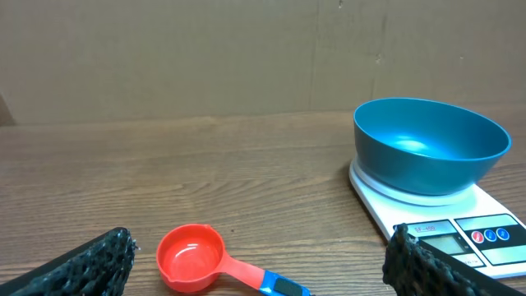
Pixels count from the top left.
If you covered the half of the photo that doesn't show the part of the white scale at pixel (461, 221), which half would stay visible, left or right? right
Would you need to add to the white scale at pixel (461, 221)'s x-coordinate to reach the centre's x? no
